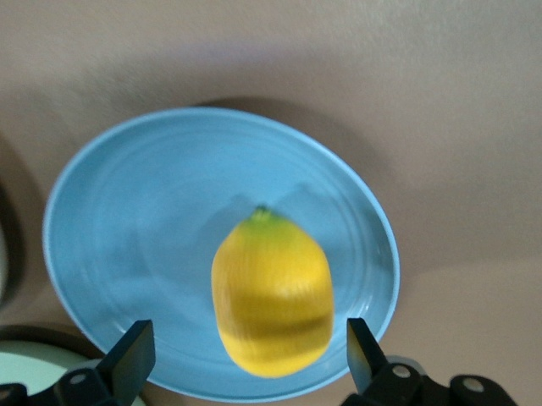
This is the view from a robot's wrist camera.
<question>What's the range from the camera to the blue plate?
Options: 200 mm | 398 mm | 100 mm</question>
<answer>200 mm</answer>
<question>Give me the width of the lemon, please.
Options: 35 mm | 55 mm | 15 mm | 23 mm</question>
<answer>55 mm</answer>
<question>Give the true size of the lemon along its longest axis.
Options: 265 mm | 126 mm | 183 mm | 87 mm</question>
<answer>87 mm</answer>
